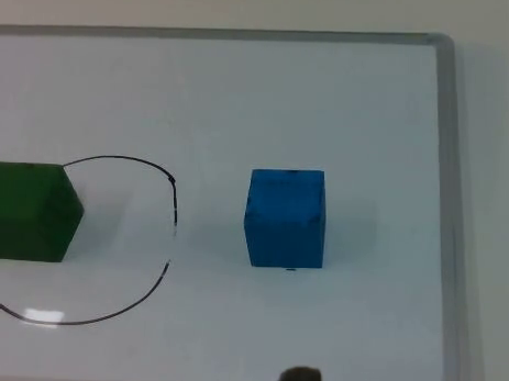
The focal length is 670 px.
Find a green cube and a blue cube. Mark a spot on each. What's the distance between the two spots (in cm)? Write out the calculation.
Green cube: at (40, 203), depth ≈ 45.1 cm
Blue cube: at (284, 217), depth ≈ 42.7 cm
Offset in the image plane ≈ 16.5 cm
Depth offset = 45.1 - 42.7 = 2.4 cm
Total distance = √(offset in the image plane² + depth offset²) = √(16.5² + 2.4²) = 16.7 cm
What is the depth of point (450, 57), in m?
0.61
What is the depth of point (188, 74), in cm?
61.0
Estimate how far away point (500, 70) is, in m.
0.61
